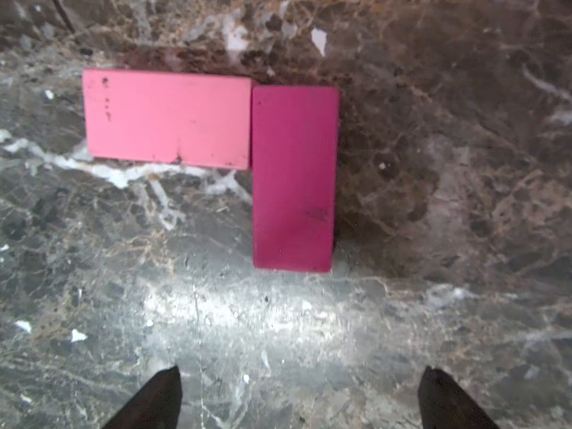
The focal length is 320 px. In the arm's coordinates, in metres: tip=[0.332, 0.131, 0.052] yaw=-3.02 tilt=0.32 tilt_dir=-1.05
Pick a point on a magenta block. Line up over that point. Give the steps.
Magenta block: at (293, 177)
Going straight down, the gripper lands at: (311, 314)
Error right in the image ≈ -0.005 m
Error up in the image ≈ 0.056 m
Image right, in the arm's axes = (cos(yaw), sin(yaw)) = (cos(-3.02), sin(-3.02)) = (-0.993, -0.121)
Image up, in the arm's axes = (-sin(yaw), cos(yaw)) = (0.121, -0.993)
Move = error right * image right + error up * image up = -0.005 * (-0.993, -0.121) + 0.056 * (0.121, -0.993) = (0.012, -0.055) m
Target = tip + move = (0.332, 0.131) + (0.012, -0.055) = (0.344, 0.076) m
Distance to move = sqrt(0.012^2 + (-0.055)^2) = 0.056 m
Already lined up (within 0.02 m)? 0.056 >= 0.02, so no
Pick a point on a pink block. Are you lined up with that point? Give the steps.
Pink block: at (167, 118)
Going straight down, the gripper lands at: (311, 314)
Error right in the image ≈ -0.049 m
Error up in the image ≈ 0.075 m
Image right, in the arm's axes = (cos(yaw), sin(yaw)) = (cos(-3.02), sin(-3.02)) = (-0.993, -0.121)
Image up, in the arm's axes = (-sin(yaw), cos(yaw)) = (0.121, -0.993)
Move = error right * image right + error up * image up = -0.049 * (-0.993, -0.121) + 0.075 * (0.121, -0.993) = (0.058, -0.069) m
Target = tip + move = (0.332, 0.131) + (0.058, -0.069) = (0.390, 0.062) m
Distance to move = sqrt(0.058^2 + (-0.069)^2) = 0.090 m
Lined up (within 0.02 m)? 0.090 >= 0.02, so no
